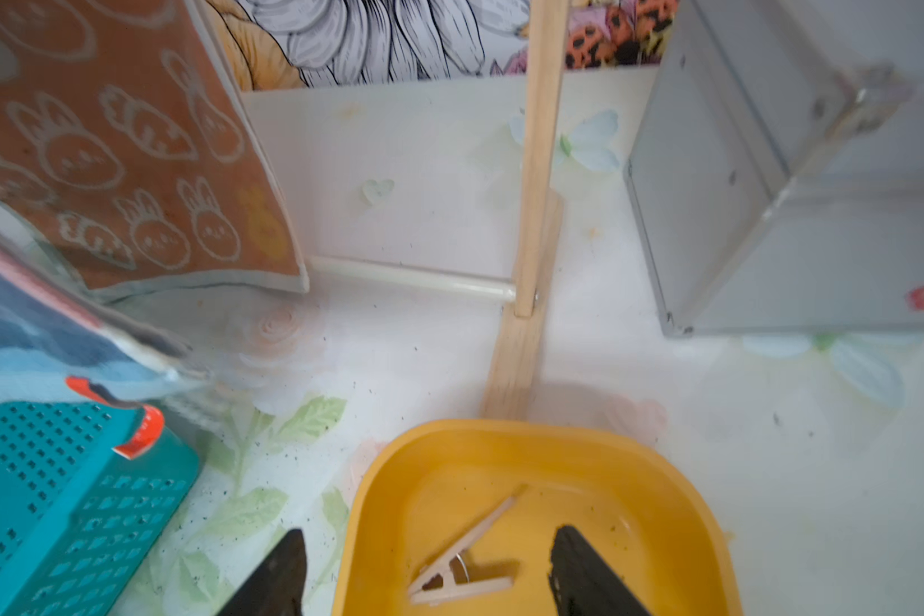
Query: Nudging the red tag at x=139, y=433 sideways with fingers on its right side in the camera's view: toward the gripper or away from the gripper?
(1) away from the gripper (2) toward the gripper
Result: 1
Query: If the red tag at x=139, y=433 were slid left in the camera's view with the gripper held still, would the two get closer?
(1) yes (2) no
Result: 2
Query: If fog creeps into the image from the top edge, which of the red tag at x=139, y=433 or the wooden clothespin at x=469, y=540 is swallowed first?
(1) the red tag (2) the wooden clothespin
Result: 1
